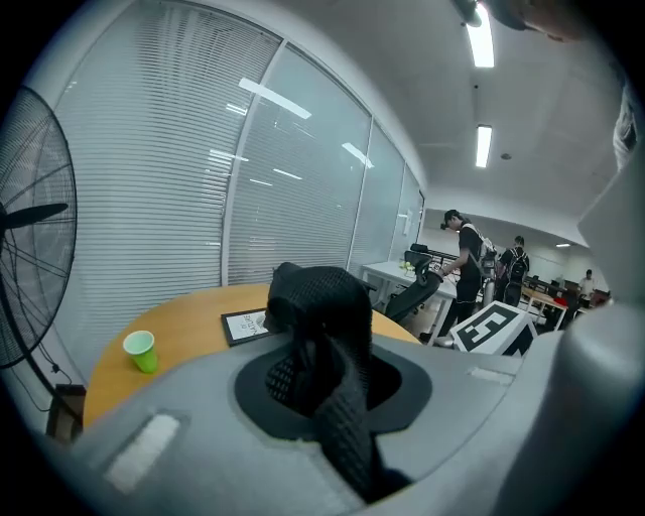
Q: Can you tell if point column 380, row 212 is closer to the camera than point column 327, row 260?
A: No
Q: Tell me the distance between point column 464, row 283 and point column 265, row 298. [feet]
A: Roughly 6.0 feet.
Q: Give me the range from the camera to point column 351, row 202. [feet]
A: About 4.3 feet.
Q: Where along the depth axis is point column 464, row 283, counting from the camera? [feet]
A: About 4.1 feet.
